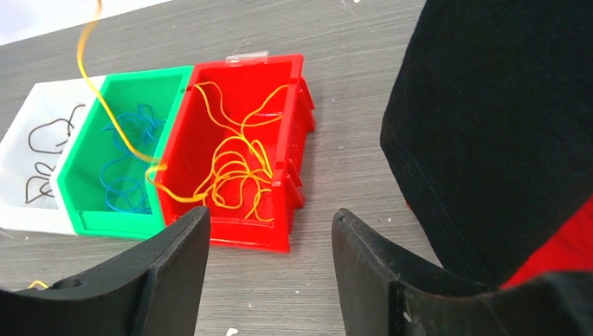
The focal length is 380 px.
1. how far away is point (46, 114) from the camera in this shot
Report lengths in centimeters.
about 46.2 cm
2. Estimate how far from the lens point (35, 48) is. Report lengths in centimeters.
about 67.2 cm
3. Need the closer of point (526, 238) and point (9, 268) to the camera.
point (526, 238)
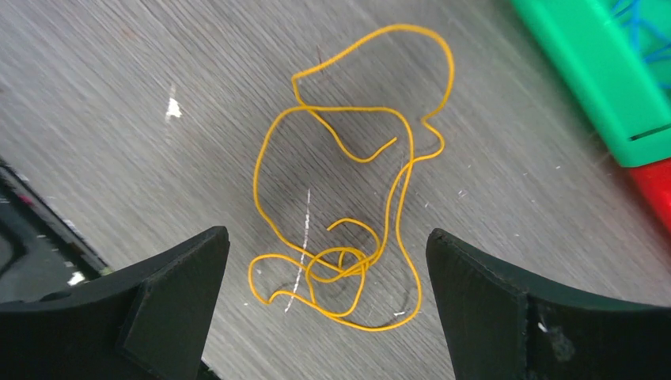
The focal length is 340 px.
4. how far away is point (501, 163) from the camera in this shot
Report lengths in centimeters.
about 21.2 cm
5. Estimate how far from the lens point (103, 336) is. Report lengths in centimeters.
about 6.9 cm
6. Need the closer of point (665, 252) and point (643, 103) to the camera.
point (643, 103)
